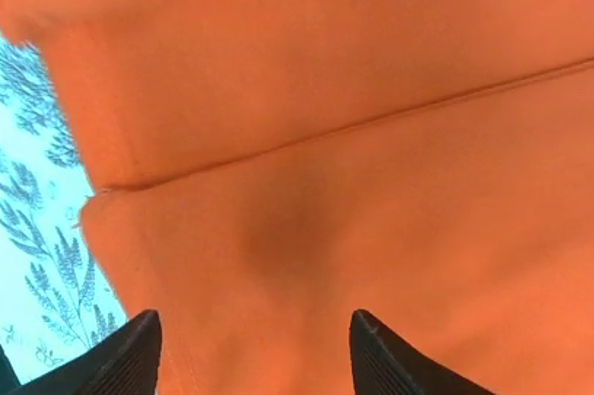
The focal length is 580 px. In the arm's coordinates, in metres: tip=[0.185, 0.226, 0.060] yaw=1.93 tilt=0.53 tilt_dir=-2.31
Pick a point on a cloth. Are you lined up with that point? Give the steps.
Cloth: at (431, 112)
Where the gripper would land: (287, 261)
Error right in the picture ≈ 0.039 m
Error up in the picture ≈ 0.050 m
Picture right, in the arm's axes = (cos(yaw), sin(yaw)) = (cos(1.93), sin(1.93)) = (-0.352, 0.936)
Picture up, in the arm's axes = (-sin(yaw), cos(yaw)) = (-0.936, -0.352)
Move = error right × picture right + error up × picture up = 0.039 × (-0.352, 0.936) + 0.050 × (-0.936, -0.352) = (-0.061, 0.019) m
Goal = tip + move = (0.185, 0.226) + (-0.061, 0.019) = (0.124, 0.245) m
Distance to move = √((-0.061)² + 0.019²) = 0.064 m
Lined up (within 0.02 m)? 0.064 ≥ 0.02, so no
